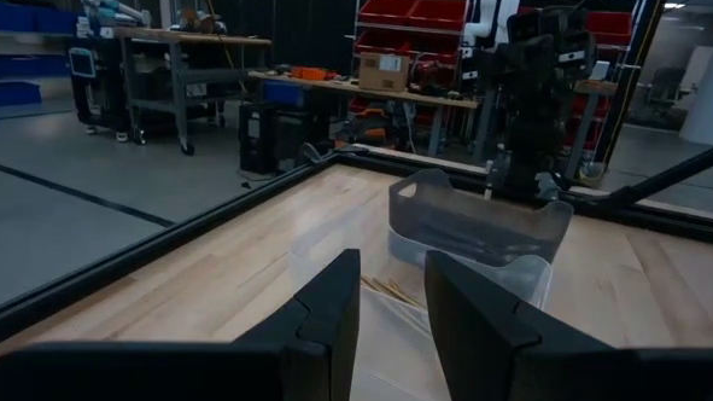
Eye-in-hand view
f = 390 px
How far does the camera sit from point x=525, y=56 (m)? Just the number.

0.48

How far does the camera sit from point x=636, y=141 (m)? Just the number.

4.95

How far does the camera sit from point x=344, y=4 (m)? Just the number.

4.54

How far does the camera sit from point x=86, y=118 (m)? Just the number.

3.72

How far does the camera sit from point x=70, y=109 (m)? Just the number.

4.66

How far does the camera sit from point x=690, y=73 (m)? Just the number.

4.65

Quick one: depth of point x=711, y=39 (m)? Just the number.

4.51

Using depth, how far is point x=86, y=118 from point x=344, y=4 (m)? Just the number.

2.97

